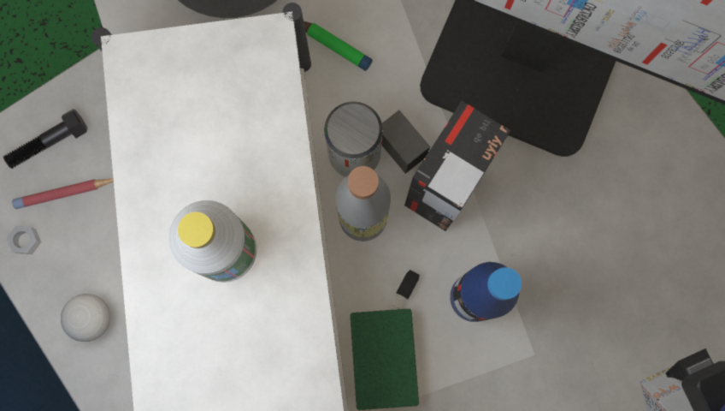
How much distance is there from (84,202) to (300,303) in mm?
359

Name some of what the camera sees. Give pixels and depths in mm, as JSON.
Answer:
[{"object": "plug", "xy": [406, 288], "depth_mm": 1014}, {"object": "box", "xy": [455, 165], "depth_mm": 872}]

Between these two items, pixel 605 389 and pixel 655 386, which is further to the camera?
pixel 605 389

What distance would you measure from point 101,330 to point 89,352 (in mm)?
53

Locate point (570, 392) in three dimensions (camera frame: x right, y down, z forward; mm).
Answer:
(251, 225, 1007)

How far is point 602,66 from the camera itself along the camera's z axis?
106.4 cm

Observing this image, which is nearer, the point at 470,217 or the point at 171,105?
the point at 171,105

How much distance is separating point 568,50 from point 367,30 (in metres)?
0.26

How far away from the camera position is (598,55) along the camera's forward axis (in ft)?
3.50

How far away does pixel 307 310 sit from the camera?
853 millimetres

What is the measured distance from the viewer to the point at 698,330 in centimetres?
101.9

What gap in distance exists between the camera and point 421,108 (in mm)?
1066

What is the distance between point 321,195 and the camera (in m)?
1.05

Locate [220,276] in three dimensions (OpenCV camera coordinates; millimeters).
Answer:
(-136, 68, 799)

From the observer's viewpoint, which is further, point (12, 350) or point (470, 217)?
point (12, 350)

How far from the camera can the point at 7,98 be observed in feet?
5.94

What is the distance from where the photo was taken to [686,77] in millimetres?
890

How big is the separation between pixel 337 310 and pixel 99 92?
0.41 m
